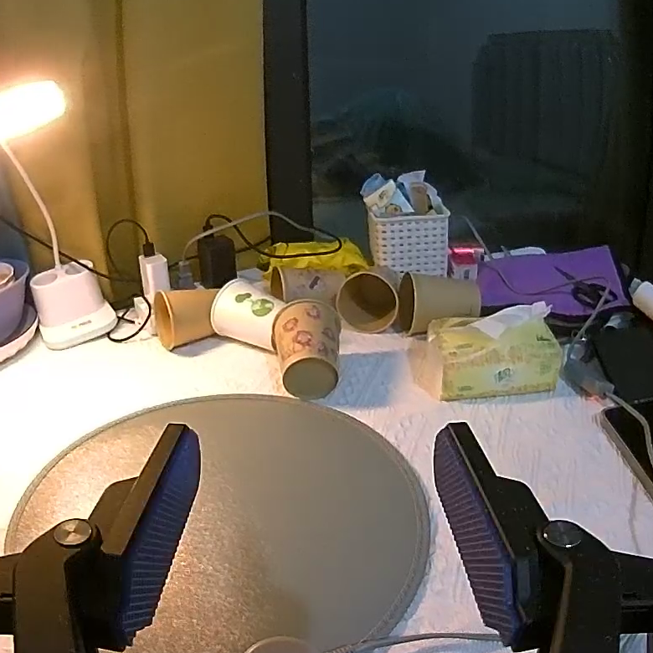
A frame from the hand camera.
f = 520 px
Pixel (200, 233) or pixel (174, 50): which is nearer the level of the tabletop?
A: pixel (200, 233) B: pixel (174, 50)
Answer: A: pixel (200, 233)
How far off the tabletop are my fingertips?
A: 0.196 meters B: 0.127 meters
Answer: A: 0.196 meters
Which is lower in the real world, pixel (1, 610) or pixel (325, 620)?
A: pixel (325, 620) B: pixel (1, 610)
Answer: A: pixel (325, 620)
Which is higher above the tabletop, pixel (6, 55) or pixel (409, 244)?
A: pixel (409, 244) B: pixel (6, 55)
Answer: B: pixel (6, 55)
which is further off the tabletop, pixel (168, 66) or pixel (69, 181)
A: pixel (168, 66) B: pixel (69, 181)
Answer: A: pixel (168, 66)
